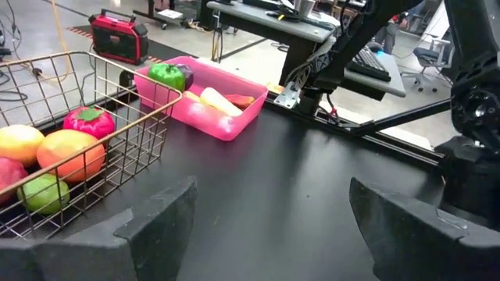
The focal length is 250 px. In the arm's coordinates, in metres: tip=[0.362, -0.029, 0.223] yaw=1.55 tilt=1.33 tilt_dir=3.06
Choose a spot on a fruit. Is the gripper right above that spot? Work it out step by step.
Fruit: at (65, 141)
Spot straight below the gripper: below the image
Gap right in the image ≈ -0.221 m
Gap up in the image ≈ 0.190 m
Image right, in the arm's axes = (cos(yaw), sin(yaw)) = (cos(1.55), sin(1.55)) = (0.021, 1.000)
Image up, in the arm's axes = (-sin(yaw), cos(yaw)) = (-1.000, 0.021)
Move = gap right * image right + gap up * image up = -0.221 * (0.021, 1.000) + 0.190 * (-1.000, 0.021) = (-0.195, -0.217) m
Target = tip + move = (0.362, -0.029) + (-0.195, -0.217) = (0.167, -0.246) m
Distance to move = sqrt((-0.195)^2 + (-0.217)^2) = 0.292 m
Lined up (within 0.02 m)? 0.292 >= 0.02, so no
